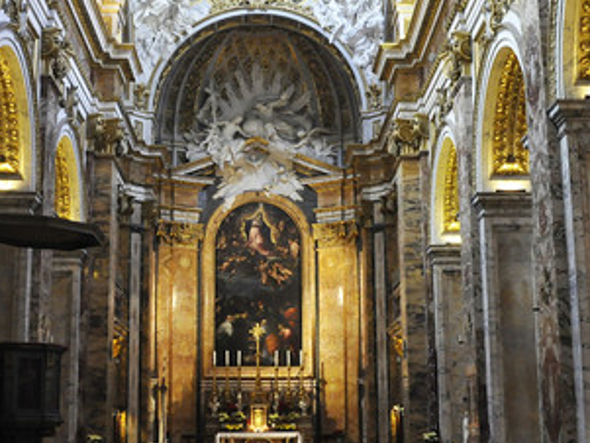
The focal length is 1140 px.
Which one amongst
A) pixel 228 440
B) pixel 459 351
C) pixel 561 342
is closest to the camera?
pixel 561 342

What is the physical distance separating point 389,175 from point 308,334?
5.06 meters

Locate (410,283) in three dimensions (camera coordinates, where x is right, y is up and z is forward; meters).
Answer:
(2.42, -1.29, 23.95)

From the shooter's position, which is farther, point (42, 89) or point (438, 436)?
point (438, 436)

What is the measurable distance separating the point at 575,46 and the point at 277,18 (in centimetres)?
1828

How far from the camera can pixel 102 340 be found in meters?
23.6

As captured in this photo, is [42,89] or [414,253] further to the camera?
[414,253]

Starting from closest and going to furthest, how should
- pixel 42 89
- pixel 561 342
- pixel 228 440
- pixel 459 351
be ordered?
pixel 561 342 < pixel 42 89 < pixel 459 351 < pixel 228 440

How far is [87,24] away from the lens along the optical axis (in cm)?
2252

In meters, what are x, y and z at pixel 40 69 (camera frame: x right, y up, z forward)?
(-4.05, 2.41, 17.88)

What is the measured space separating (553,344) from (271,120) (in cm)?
1932

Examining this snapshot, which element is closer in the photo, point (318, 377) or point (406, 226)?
point (406, 226)

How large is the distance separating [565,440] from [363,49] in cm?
1903

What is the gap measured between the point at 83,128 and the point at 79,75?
117 cm

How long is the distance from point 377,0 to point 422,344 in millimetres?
10110

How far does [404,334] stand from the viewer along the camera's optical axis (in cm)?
2403

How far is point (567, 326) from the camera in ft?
40.9

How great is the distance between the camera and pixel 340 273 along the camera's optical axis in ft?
99.6

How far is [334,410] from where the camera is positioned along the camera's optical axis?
2936 centimetres

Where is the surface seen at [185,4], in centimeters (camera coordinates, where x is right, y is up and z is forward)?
(-293, 578, 3006)

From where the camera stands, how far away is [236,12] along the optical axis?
30.1m

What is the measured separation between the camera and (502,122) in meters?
17.4

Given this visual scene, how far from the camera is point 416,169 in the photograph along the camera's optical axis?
960 inches
